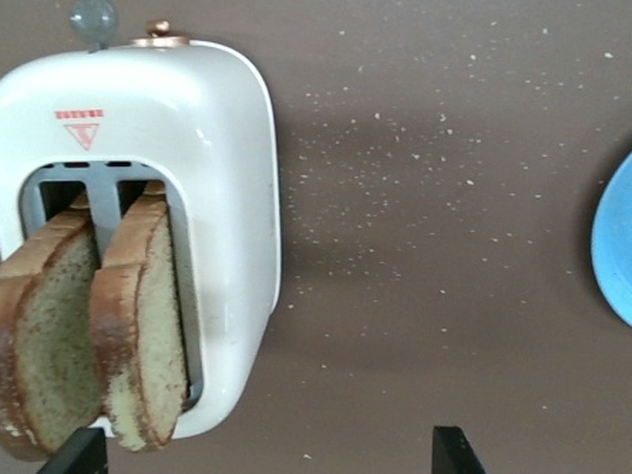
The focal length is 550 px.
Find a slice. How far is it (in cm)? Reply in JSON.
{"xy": [135, 323], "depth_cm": 22.2}
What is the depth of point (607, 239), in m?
0.412
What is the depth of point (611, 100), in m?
0.391
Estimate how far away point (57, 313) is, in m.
0.258
